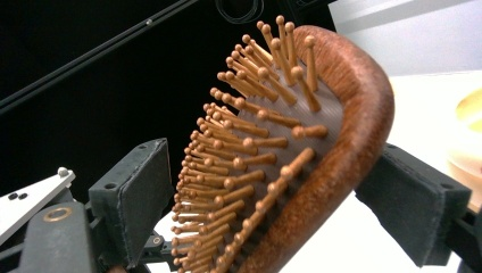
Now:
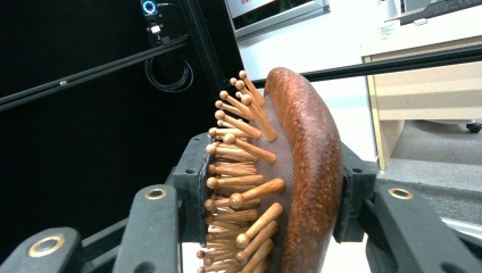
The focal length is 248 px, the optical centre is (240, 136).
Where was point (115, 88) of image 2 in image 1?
[192, 24]
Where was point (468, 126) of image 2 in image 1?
out of view
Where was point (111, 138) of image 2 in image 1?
[194, 73]
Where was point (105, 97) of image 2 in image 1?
[184, 34]
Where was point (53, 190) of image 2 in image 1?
[155, 121]
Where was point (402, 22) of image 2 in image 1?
out of view
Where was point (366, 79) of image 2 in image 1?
out of view
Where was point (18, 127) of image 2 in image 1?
[123, 67]
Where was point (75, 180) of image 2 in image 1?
[170, 112]
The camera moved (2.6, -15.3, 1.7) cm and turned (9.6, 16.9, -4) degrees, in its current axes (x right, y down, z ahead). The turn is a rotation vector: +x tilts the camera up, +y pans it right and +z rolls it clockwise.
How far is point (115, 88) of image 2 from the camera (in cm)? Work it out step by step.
Same point in image 1: (192, 24)
Lens distortion: small
Corrected for the turn = (192, 24) rotated by (-9.6, -16.9, 4) degrees = (122, 57)
Disparity in y = 57 - 88 = -31 px
Pixels from centre = 57 - 136 = -79 px
Depth = (focal length * move down - pixels from centre * move ahead) / disparity = (248 * (-15.3) - (-79) * 1.7) / (-31) = (-3794.4 - (-134.3)) / (-31) = -3660.1 / (-31) = 118.1 cm
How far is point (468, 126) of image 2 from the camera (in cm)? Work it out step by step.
Same point in image 1: out of view, so can't triangulate
Depth by eye ≈ 144.8 cm
